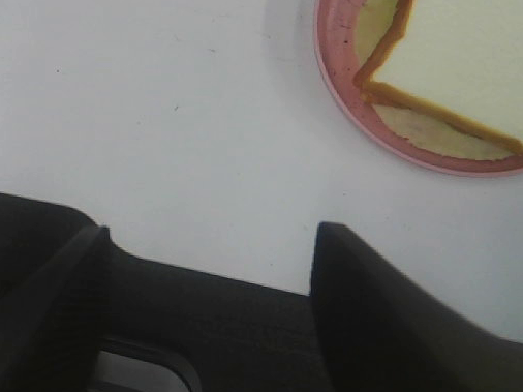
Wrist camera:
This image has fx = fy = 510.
Operator: Is the sandwich at (464, 39) at a distance of less than 200 millimeters from the tips of the gripper fingers?
(A) Yes (B) No
Robot: (B)
Operator: gripper has to go right for the round pink plate at (335, 25)?
(A) No (B) Yes
Robot: (B)
Operator: What is the forward (approach-axis) distance from the jaw tips to the round pink plate at (335, 25)?
(A) 148 millimeters (B) 209 millimeters (C) 295 millimeters
Robot: (C)
